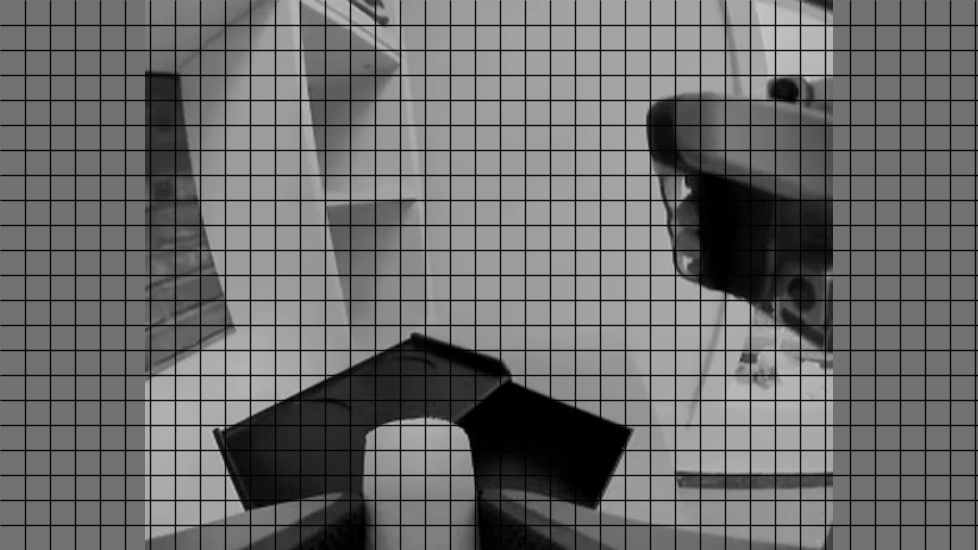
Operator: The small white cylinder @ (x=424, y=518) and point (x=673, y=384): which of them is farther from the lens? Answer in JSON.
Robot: {"result": "point (x=673, y=384)"}
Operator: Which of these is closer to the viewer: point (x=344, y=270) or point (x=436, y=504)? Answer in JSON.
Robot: {"result": "point (x=436, y=504)"}
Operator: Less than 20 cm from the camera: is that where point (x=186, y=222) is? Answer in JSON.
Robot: {"result": false}
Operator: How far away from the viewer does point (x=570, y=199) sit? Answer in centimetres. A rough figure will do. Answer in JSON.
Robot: {"result_cm": 78}
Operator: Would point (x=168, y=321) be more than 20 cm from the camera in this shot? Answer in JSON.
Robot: {"result": true}
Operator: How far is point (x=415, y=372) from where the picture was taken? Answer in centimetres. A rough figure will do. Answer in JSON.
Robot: {"result_cm": 29}
